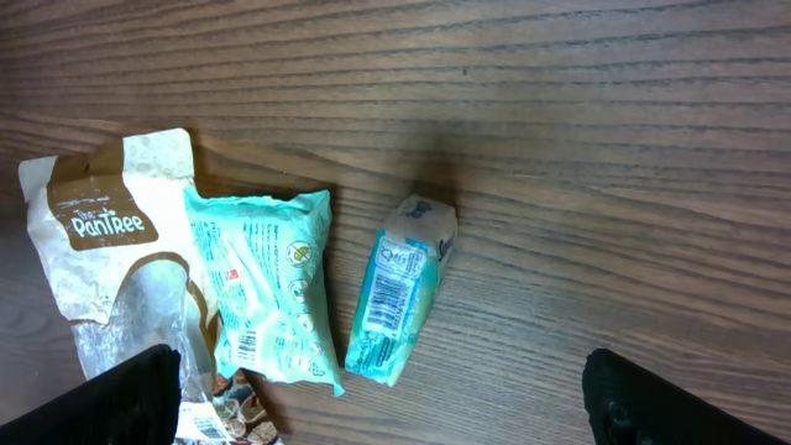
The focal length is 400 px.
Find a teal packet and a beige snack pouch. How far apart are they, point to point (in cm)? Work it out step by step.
Teal packet: at (413, 247), depth: about 14.9 cm
Beige snack pouch: at (108, 223), depth: about 24.8 cm
Gap in the image plane: about 18.5 cm
Depth gap = 24.8 - 14.9 = 9.9 cm
Total distance = sqrt(gap in the image plane^2 + depth gap^2) = sqrt(18.5^2 + 9.9^2) = 21.0 cm
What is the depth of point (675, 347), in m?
0.185
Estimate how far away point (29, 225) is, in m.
0.264
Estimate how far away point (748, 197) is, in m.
0.158
